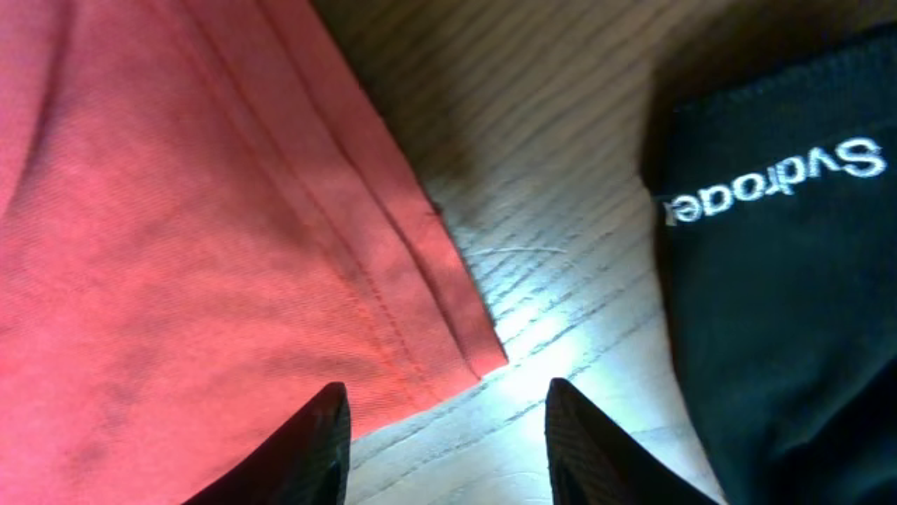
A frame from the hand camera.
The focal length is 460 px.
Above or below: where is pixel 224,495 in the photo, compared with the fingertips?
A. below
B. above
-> A.
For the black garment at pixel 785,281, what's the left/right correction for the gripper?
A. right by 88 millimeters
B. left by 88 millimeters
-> A.
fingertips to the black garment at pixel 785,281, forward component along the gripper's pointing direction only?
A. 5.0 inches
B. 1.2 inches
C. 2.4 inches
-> B.
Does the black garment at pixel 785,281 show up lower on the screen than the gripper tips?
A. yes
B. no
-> B.
